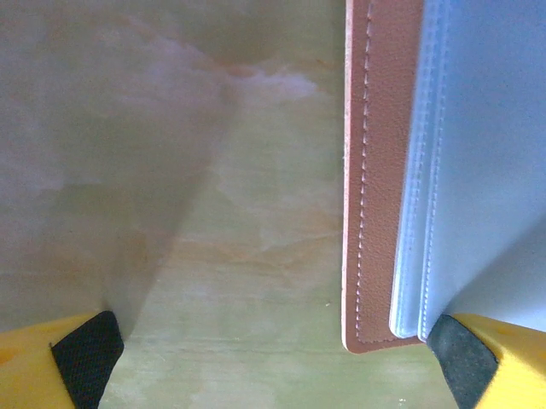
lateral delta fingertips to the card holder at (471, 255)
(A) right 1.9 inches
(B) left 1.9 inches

(A)

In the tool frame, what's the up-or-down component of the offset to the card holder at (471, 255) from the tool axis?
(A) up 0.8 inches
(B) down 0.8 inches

(A)

